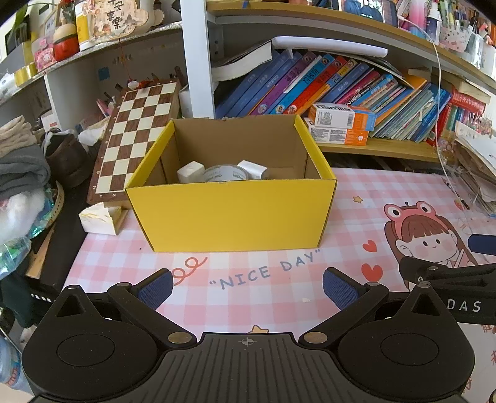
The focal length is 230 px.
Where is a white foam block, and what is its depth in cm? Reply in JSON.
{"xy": [192, 172], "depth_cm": 36.8}
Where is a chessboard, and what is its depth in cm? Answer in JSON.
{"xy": [142, 113], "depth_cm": 39.4}
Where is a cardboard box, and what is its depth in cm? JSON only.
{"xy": [283, 211], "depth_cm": 26.3}
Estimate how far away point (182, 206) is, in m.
0.26
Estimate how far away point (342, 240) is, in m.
0.33
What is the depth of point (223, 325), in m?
0.24
